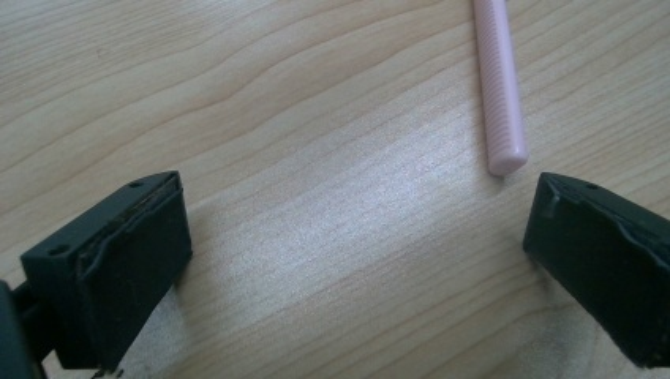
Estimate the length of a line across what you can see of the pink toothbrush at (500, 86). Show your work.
Physical span ≈ 1.2 cm
Edges: (480, 89), (518, 85)
Apparent span = sqrt((518 - 480)^2 + (89 - 85)^2) = 38 px
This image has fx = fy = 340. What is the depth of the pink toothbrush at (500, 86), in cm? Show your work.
Depth = focal length * physical span / apparent span = 340 * 1.2 / 38 = 10.7 cm
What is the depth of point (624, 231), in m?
0.061
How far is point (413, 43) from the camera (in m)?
0.128
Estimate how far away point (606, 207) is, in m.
0.065
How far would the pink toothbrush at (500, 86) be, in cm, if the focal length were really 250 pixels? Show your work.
Depth = focal length * physical span / apparent span = 250 * 1.2 / 38 = 7.9 cm
